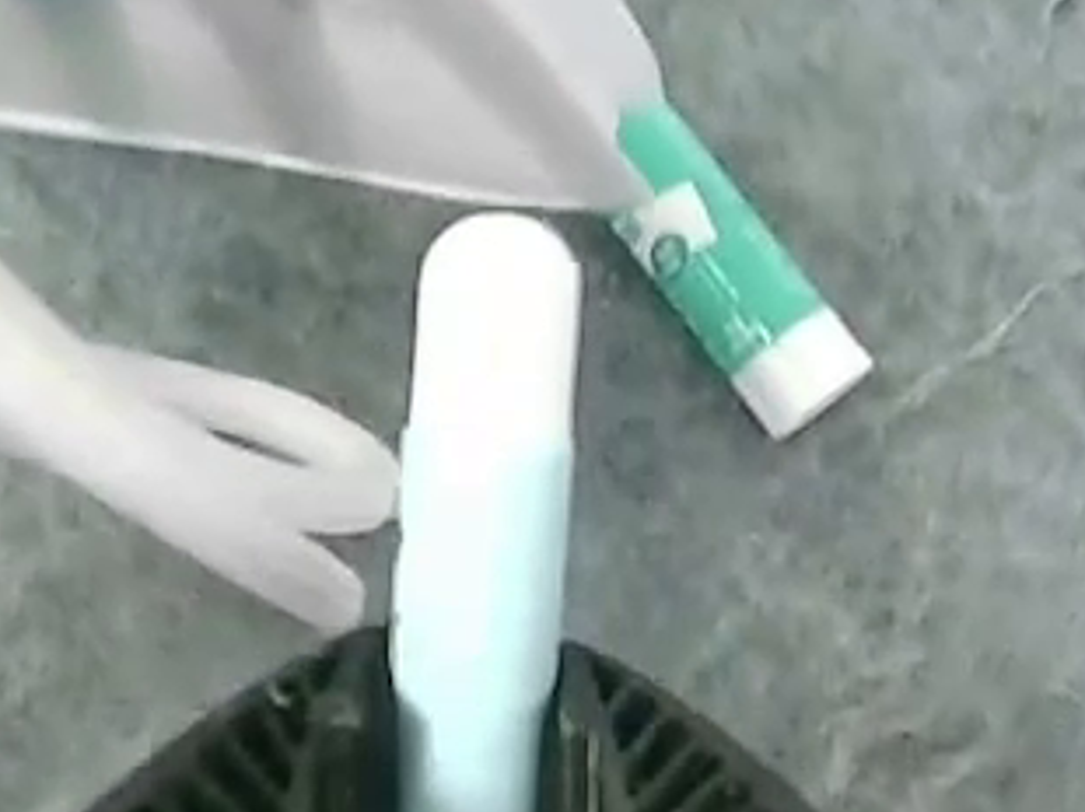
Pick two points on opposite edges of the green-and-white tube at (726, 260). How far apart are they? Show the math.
Actual size ≈ 2.0 cm
Edges: (670, 305), (766, 229)
Size in the image = √((766 - 670)² + (305 - 229)²) = 122 px
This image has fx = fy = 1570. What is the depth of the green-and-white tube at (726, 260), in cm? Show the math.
Distance = focal length · actual size / size in the image = 1570 · 2.0 / 122 = 25.7 cm
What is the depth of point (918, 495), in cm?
26.1
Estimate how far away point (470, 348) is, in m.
0.127
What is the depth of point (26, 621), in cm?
24.5
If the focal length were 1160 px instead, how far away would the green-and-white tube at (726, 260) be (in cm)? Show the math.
Distance = focal length · actual size / size in the image = 1160 · 2.0 / 122 = 19.0 cm
